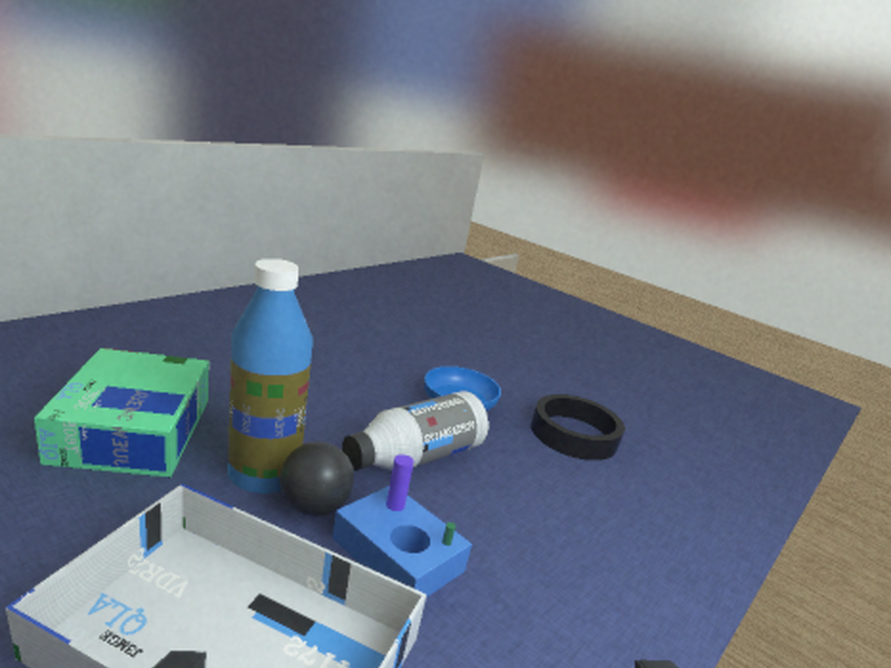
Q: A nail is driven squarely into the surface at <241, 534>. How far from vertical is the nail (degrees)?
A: 90
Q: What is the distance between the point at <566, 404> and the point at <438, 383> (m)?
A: 0.144
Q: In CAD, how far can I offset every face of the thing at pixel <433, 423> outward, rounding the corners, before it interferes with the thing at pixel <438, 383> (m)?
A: 0.020
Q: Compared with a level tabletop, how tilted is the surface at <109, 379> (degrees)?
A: 0
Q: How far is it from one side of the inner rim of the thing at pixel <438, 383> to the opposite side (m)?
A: 0.080
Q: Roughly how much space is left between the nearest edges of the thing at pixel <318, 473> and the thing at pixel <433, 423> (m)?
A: 0.017
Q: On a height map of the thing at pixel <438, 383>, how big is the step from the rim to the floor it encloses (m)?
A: 0.019
